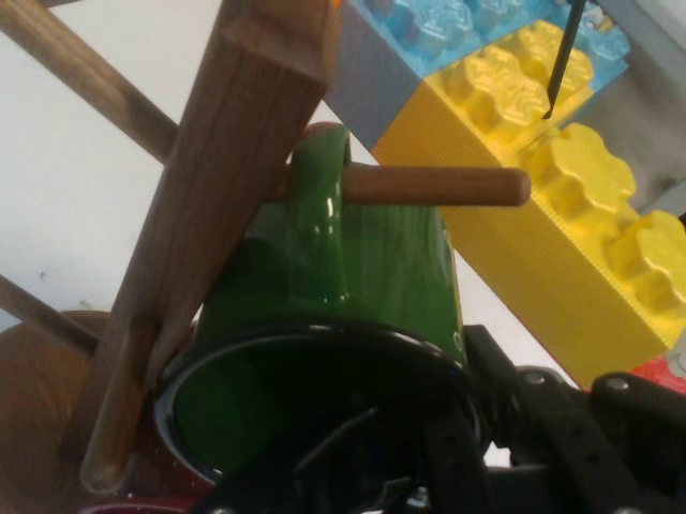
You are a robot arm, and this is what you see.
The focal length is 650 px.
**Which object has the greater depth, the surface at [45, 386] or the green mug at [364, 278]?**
The surface at [45, 386].

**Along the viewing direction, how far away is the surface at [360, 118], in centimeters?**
91.9 centimeters.

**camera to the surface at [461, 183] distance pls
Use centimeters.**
15.2 centimeters.

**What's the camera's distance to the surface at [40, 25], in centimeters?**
14.1 centimeters.

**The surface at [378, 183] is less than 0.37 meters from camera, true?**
Yes.

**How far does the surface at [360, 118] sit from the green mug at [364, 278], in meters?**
0.787 meters.

